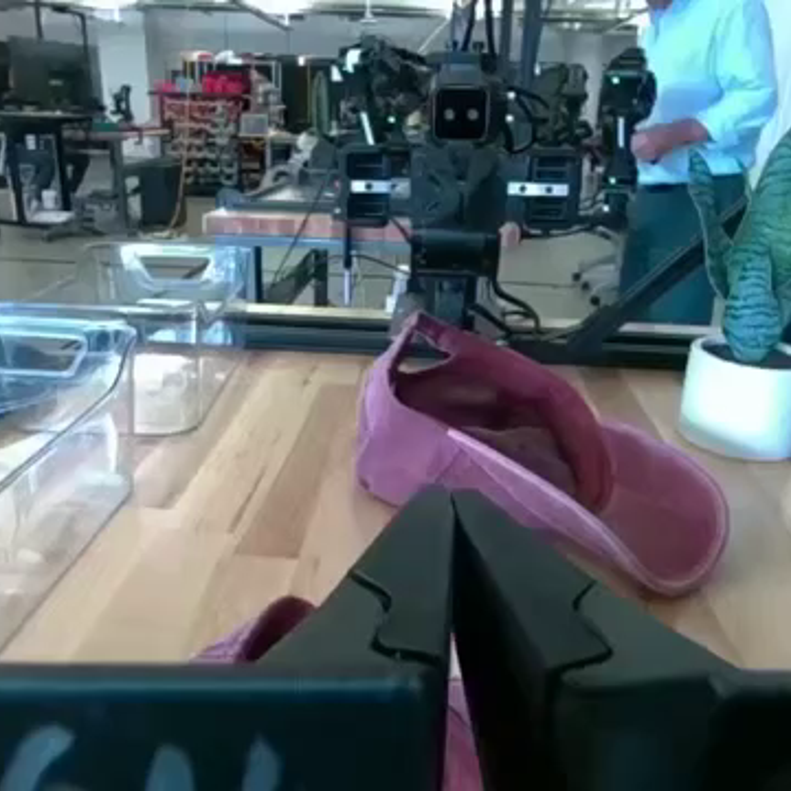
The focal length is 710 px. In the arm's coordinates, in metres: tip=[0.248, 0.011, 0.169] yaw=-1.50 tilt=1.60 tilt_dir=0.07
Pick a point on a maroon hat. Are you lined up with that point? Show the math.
Maroon hat: at (633, 495)
Going straight down, the gripper lands: below the picture
Gap right in the picture ≈ 0.147 m
Gap up in the picture ≈ 0.315 m
Picture right, in the arm's axes = (cos(yaw), sin(yaw)) = (cos(-1.50), sin(-1.50)) = (0.071, -0.997)
Picture up, in the arm's axes = (-sin(yaw), cos(yaw)) = (0.997, 0.071)
Move = gap right × picture right + gap up × picture up = 0.147 × (0.071, -0.997) + 0.315 × (0.997, 0.071) = (0.324, -0.124) m
Goal = tip + move = (0.248, 0.011) + (0.324, -0.124) = (0.572, -0.113) m
Distance to move = √(0.324² + (-0.124)²) = 0.347 m
Lined up (within 0.02 m)? 0.347 ≥ 0.02, so no
